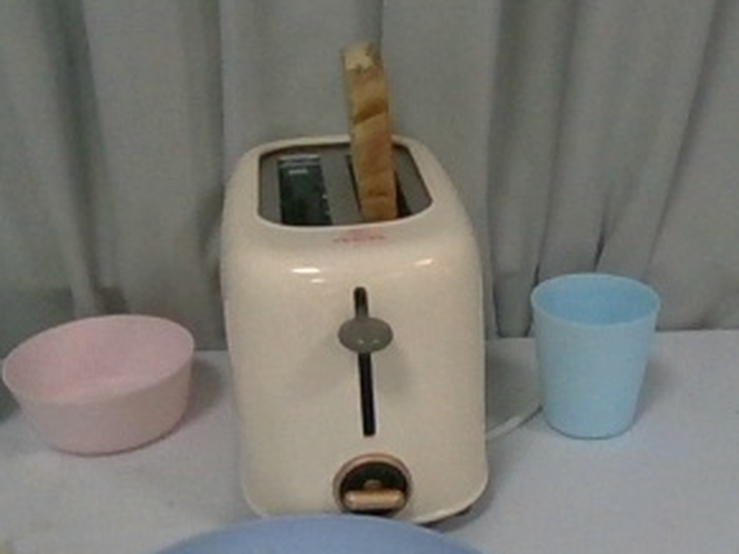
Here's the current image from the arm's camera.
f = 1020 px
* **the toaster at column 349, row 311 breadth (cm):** 12.3
